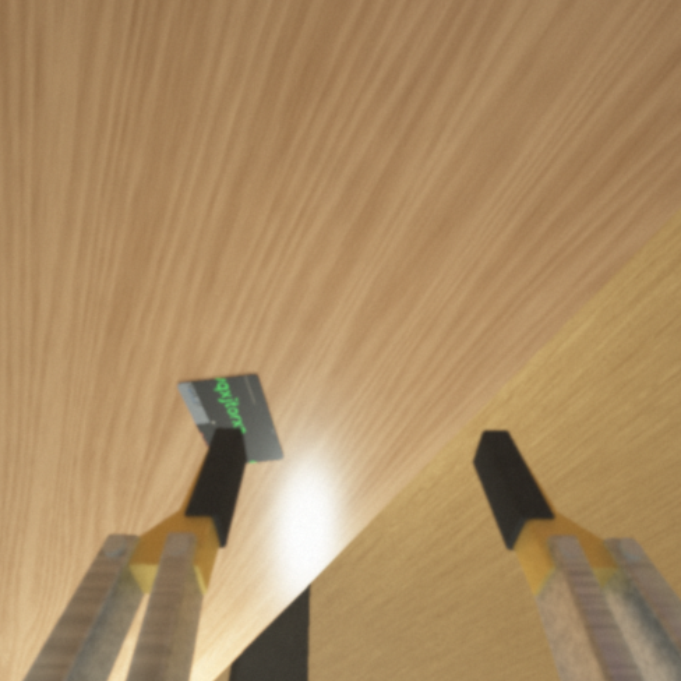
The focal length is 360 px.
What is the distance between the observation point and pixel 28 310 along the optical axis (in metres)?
0.200

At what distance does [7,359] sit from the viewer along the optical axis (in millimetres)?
218

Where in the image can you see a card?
(235, 410)

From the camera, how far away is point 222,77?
0.473 feet

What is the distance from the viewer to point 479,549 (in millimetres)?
2255

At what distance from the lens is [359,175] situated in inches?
6.61

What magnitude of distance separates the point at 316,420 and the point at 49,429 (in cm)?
18.8

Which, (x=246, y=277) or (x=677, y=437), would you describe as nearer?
(x=246, y=277)

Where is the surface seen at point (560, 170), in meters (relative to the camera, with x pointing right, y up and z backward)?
(0.103, 0.080, -0.171)

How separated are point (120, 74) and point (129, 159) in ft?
0.105

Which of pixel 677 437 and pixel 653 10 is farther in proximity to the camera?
pixel 677 437

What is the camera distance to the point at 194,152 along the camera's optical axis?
0.159 meters

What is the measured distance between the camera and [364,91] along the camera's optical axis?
0.149 meters

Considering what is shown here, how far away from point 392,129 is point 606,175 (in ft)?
0.347

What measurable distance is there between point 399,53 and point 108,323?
200 mm

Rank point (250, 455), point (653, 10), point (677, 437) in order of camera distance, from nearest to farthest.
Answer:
point (653, 10) < point (250, 455) < point (677, 437)

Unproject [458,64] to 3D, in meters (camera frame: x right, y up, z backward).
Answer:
(0.048, 0.113, -0.146)

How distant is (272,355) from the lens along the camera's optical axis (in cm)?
22.5
